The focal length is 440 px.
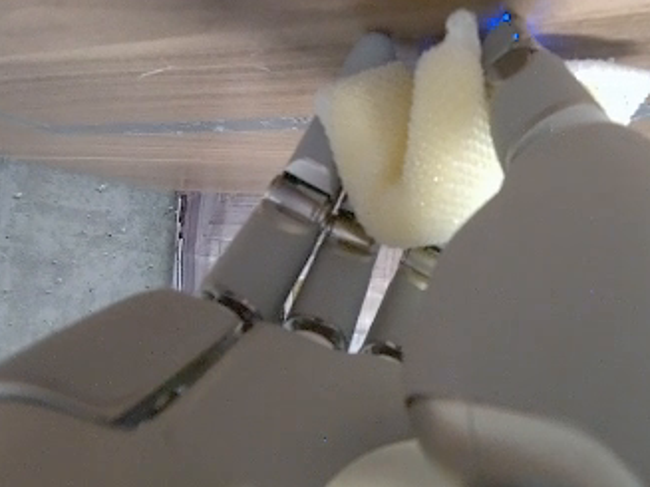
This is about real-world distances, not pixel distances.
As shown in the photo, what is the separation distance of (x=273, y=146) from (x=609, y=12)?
22.8cm

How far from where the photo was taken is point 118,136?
347 mm

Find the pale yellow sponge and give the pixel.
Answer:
(420, 130)

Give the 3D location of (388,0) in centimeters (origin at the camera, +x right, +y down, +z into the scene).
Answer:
(1.8, -6.3, 12.4)

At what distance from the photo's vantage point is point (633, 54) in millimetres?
119

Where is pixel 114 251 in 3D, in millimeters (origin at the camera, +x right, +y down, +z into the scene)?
(-251, 10, 633)

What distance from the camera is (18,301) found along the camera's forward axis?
559 millimetres

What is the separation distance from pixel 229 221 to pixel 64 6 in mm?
435

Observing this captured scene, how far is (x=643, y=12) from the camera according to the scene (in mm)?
102

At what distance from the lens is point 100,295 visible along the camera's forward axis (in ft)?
2.048

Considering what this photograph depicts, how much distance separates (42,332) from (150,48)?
48.1 centimetres

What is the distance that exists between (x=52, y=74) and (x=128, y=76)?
4.0 cm

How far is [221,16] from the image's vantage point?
15.4cm

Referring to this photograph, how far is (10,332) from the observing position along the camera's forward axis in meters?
0.556

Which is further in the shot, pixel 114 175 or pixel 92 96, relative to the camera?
pixel 114 175

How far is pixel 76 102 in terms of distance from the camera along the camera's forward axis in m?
0.281
